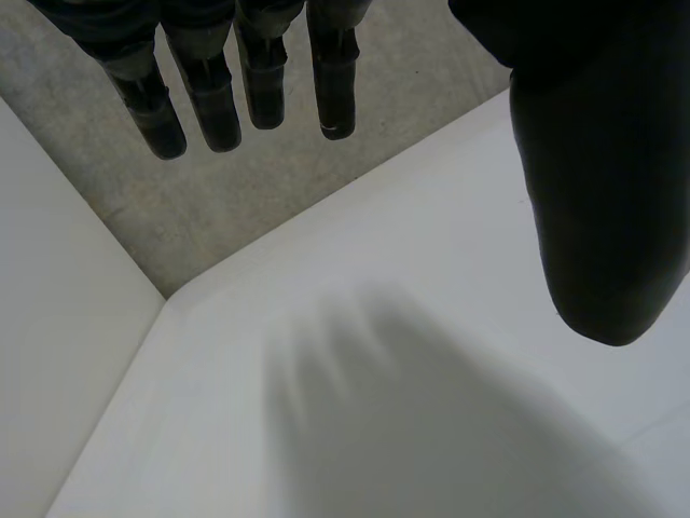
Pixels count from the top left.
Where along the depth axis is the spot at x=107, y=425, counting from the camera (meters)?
0.345 m

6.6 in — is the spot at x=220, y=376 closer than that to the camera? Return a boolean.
false

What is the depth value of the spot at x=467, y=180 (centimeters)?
39.3 cm

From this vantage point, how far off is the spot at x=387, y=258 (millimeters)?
338 mm

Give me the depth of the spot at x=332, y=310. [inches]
12.2 in

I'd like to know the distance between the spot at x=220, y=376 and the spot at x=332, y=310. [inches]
3.8 in

